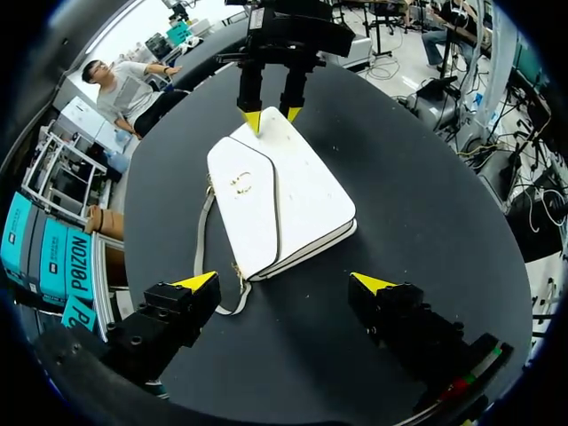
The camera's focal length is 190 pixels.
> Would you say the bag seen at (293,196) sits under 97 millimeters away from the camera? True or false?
false
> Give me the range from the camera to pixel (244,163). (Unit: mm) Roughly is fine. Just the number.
222
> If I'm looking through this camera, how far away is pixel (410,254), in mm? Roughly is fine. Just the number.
175
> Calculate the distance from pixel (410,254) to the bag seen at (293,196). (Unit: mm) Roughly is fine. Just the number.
150
